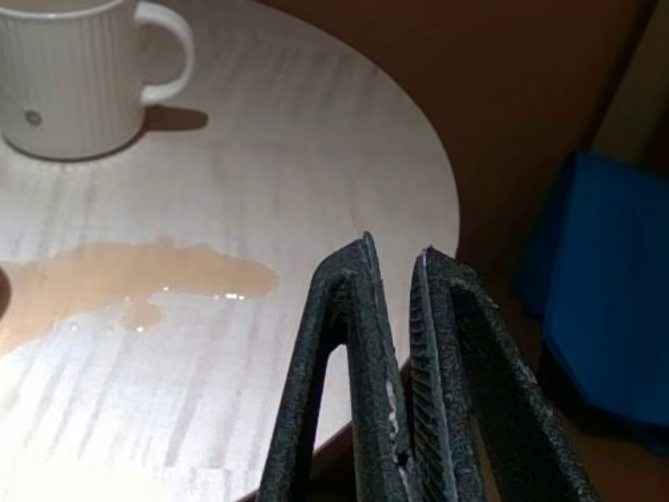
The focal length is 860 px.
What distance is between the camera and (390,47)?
872 mm

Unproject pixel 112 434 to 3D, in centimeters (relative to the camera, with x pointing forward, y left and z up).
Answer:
(37.9, 10.0, -8.3)

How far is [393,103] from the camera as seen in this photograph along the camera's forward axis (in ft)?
2.097

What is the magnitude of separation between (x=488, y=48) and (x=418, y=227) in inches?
16.48

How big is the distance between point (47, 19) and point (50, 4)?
0.276 feet

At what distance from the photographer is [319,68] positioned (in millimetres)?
676

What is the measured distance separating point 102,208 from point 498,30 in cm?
49.9

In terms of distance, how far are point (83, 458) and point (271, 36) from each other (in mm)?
444

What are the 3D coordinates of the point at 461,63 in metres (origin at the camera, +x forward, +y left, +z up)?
(0.886, -0.129, 0.191)

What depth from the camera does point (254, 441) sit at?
38.0 centimetres

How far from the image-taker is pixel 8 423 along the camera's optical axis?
38.1 cm

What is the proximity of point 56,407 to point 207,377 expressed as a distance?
0.071 meters

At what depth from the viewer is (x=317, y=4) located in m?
0.839

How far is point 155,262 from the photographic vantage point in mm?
478

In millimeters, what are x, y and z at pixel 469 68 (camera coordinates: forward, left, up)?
(891, -138, 186)

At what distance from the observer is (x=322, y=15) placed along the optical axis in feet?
2.773

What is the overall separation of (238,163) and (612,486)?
44.8 cm

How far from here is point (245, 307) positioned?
45.3 cm
